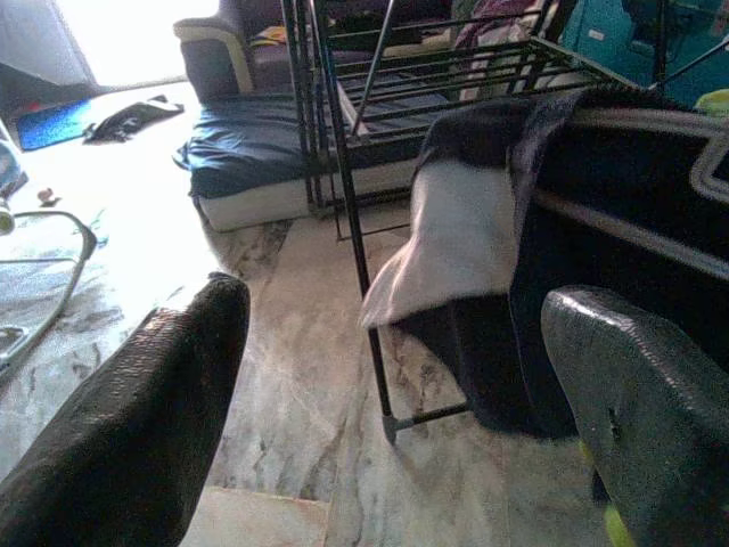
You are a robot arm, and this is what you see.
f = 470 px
In three-dimensional space, how far apart are the spot at pixel (333,459) and the spot at pixel (256,376)? In metres, please.
0.25
In three-dimensional space, how far apart are the spot at pixel (350,426) and the spot at pixel (484,522)? In metres, please.
0.28
In three-dimensional space, how far apart are the spot at pixel (442,390) and the spot at pixel (39,359)? In metres, please.
0.90
Depth-wise, which is further back, the spot at pixel (39,359) or the spot at pixel (484,522)?
spot at pixel (39,359)
